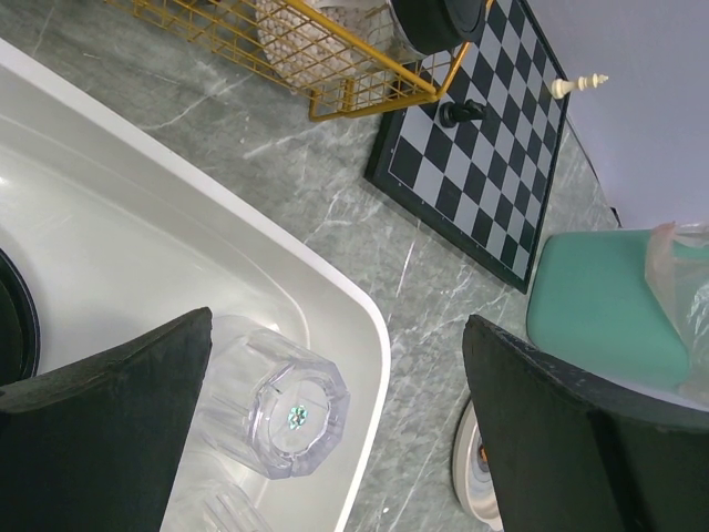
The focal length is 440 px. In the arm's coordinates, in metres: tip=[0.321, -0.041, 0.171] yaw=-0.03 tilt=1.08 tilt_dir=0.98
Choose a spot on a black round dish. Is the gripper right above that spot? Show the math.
Black round dish: pixel (18, 313)
Spot straight below the gripper: (162, 288)
Error right in the picture ≈ -0.072 m
Error up in the picture ≈ -0.006 m
Picture right, in the arm's axes = (cos(yaw), sin(yaw)) = (cos(-0.03), sin(-0.03)) = (1.000, -0.030)
Picture up, in the arm's axes = (-sin(yaw), cos(yaw)) = (0.030, 1.000)
Move = error right × picture right + error up × picture up = -0.072 × (1.000, -0.030) + (-0.006) × (0.030, 1.000) = (-0.072, -0.004) m
New position = tip + move = (0.321, -0.041) + (-0.072, -0.004) = (0.249, -0.045) m
Distance to move = √((-0.072)² + (-0.004)²) = 0.072 m
Lined up (within 0.02 m)? 0.072 ≥ 0.02, so no
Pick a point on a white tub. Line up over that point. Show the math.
White tub: pixel (124, 238)
Spot straight below the gripper: (162, 288)
Error right in the picture ≈ -0.021 m
Error up in the picture ≈ 0.029 m
Picture right, in the arm's axes = (cos(yaw), sin(yaw)) = (cos(-0.03), sin(-0.03)) = (1.000, -0.030)
Picture up, in the arm's axes = (-sin(yaw), cos(yaw)) = (0.030, 1.000)
Move = error right × picture right + error up × picture up = -0.021 × (1.000, -0.030) + 0.029 × (0.030, 1.000) = (-0.020, 0.030) m
New position = tip + move = (0.321, -0.041) + (-0.020, 0.030) = (0.301, -0.011) m
Distance to move = √((-0.020)² + 0.030²) = 0.036 m
Lined up already (within 0.02 m)? 0.036 ≥ 0.02, so no
